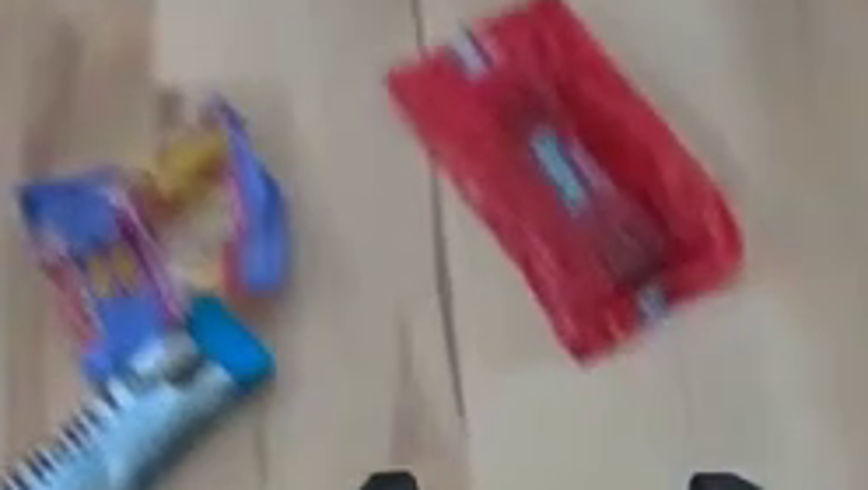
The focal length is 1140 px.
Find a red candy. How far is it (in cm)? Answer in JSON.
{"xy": [568, 208], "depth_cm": 31.9}
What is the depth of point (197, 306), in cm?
31.7
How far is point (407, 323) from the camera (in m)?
0.32
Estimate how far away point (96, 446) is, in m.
0.30
